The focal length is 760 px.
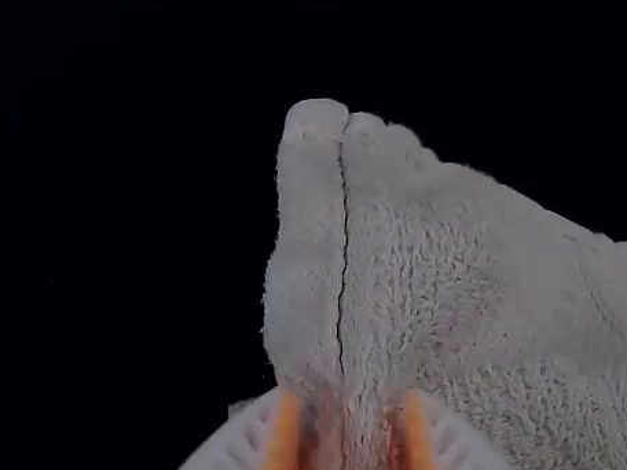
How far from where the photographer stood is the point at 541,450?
0.447 feet

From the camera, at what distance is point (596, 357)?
0.472 ft

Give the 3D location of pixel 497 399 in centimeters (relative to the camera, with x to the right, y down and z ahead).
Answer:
(3.5, 3.1, 13.9)

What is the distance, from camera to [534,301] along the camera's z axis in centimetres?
14.8

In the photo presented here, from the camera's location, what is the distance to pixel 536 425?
0.451ft

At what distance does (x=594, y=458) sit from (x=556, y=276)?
3.9cm

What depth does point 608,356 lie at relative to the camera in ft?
0.473

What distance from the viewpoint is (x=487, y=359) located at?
5.60 inches

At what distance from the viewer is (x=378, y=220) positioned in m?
0.152

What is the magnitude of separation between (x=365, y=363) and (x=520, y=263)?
0.131ft

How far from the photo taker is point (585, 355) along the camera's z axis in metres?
0.144

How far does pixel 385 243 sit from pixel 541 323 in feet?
0.116

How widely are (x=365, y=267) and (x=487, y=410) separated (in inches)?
1.43

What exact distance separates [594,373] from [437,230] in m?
0.044

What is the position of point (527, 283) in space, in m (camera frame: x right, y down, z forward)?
(0.043, 0.010, 0.150)

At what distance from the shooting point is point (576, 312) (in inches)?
5.84

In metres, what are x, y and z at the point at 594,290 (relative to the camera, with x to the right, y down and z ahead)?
(0.059, 0.011, 0.151)
